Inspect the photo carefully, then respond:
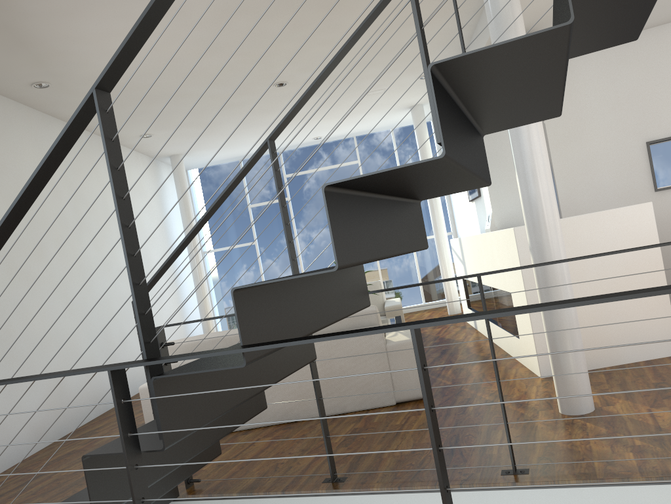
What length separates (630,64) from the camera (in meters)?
4.69

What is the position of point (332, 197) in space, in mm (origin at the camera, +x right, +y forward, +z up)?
(-6, 1175, 140)

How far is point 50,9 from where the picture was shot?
3025 mm

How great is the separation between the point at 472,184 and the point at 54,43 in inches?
113

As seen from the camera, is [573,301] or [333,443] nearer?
[573,301]

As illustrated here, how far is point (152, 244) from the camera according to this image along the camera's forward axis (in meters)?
6.24

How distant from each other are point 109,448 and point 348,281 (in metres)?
0.86

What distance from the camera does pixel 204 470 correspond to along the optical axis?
106 inches

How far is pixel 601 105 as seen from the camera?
4.79 meters

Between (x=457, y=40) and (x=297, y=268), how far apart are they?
330 centimetres

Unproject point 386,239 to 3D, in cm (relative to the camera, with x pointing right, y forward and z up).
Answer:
(13, 150, 7)

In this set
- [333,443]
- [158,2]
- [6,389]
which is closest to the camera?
[158,2]

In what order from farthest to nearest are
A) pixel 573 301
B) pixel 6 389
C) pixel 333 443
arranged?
1. pixel 6 389
2. pixel 333 443
3. pixel 573 301

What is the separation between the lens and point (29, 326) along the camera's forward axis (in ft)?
12.7

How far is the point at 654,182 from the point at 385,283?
3669mm

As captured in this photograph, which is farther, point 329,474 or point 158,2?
point 329,474

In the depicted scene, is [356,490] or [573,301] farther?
[356,490]

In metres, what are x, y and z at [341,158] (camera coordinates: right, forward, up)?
(0.07, 7.69, 1.44)

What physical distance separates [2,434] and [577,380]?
3.19 m

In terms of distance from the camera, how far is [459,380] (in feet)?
11.5

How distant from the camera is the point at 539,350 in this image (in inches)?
126

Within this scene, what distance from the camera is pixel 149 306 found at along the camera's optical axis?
53.3 inches

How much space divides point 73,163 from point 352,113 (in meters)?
2.96
